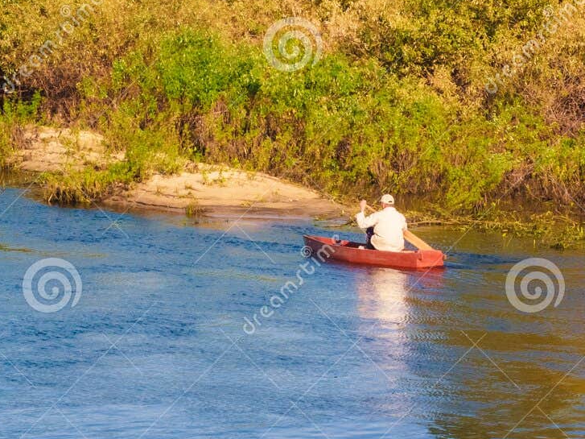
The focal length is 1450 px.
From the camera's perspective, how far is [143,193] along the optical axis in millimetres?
36994

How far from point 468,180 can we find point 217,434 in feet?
53.0

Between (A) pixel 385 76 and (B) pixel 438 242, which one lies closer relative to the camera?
(B) pixel 438 242

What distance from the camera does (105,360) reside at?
80.7 feet

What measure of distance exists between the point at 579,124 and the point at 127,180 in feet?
38.3

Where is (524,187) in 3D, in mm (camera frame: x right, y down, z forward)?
(5834, -820, 37191)

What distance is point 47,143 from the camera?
4121 cm

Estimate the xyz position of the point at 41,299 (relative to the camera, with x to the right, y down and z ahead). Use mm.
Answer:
(-4943, 1576, 28314)

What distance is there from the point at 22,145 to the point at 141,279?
13548mm

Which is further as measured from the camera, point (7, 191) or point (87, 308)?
point (7, 191)

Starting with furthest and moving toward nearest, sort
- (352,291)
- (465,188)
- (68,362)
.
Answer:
(465,188)
(352,291)
(68,362)

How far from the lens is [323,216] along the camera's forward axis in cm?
3569

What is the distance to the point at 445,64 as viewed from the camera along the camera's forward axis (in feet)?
132

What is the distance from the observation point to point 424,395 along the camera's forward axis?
923 inches

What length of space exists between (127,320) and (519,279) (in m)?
8.36

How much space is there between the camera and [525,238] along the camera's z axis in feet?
110

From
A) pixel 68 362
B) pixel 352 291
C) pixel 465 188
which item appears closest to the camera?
pixel 68 362

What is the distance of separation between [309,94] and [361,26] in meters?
3.69

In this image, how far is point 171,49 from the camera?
1598 inches

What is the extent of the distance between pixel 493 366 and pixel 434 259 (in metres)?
6.03

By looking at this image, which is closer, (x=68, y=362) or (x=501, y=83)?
(x=68, y=362)

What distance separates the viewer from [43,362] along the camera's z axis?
79.8ft

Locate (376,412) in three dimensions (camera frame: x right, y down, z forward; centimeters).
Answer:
(129, 296, 2257)
